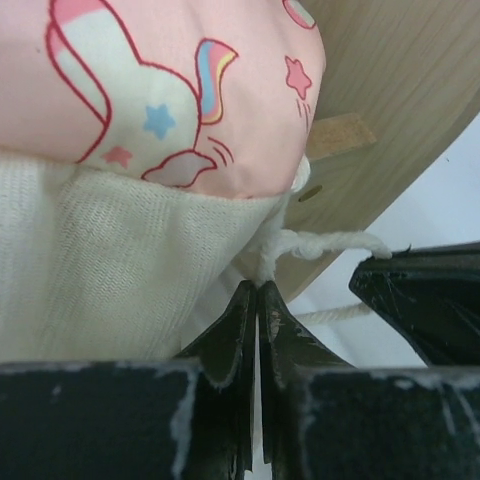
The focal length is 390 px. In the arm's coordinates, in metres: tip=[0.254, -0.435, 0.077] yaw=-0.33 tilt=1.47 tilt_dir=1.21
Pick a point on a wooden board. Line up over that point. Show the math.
Wooden board: at (416, 65)
Where the gripper would land: (258, 289)
Gap right in the picture ~ 0.018 m
Gap up in the picture ~ 0.031 m
Picture right, in the arm's axes = (cos(yaw), sin(yaw)) = (cos(-0.33), sin(-0.33)) = (0.946, -0.324)
Picture up, in the arm's axes = (-sin(yaw), cos(yaw)) = (0.324, 0.946)
Move = gap right * picture right + gap up * picture up = 0.018 * (0.946, -0.324) + 0.031 * (0.324, 0.946) = (0.027, 0.023) m
Target = tip + move = (0.254, -0.435) + (0.027, 0.023) = (0.281, -0.412) m
Length of the move = sqrt(0.027**2 + 0.023**2) = 0.035 m
Already lined up (within 0.02 m)? 0.035 >= 0.02, so no
